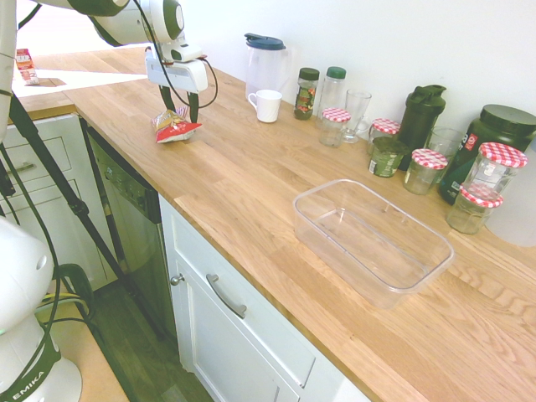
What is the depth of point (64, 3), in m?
0.342
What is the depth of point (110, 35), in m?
0.677
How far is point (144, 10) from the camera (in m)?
0.655
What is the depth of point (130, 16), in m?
0.658
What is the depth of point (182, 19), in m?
0.725
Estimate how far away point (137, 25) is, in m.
0.667
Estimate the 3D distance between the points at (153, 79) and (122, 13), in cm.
24.6
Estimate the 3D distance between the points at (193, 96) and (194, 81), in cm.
6.1
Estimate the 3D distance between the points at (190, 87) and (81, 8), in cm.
49.2
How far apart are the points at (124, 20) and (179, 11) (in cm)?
11.8
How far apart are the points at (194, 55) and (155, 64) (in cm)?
14.6
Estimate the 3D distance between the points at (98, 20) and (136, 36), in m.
0.077
